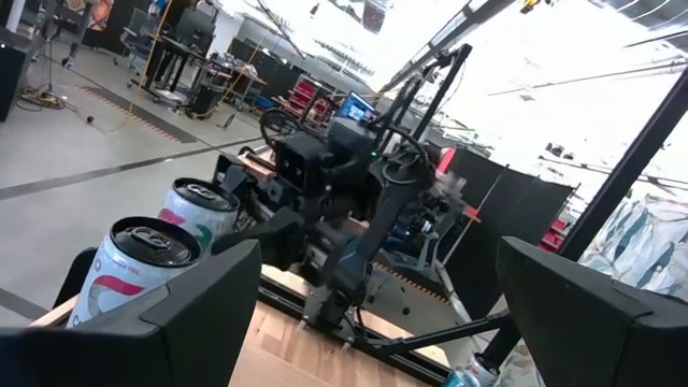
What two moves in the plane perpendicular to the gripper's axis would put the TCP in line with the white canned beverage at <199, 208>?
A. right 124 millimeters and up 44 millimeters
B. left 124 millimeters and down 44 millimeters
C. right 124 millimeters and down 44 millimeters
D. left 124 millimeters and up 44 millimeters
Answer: B
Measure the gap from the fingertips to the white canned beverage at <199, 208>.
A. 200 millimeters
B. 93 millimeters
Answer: A
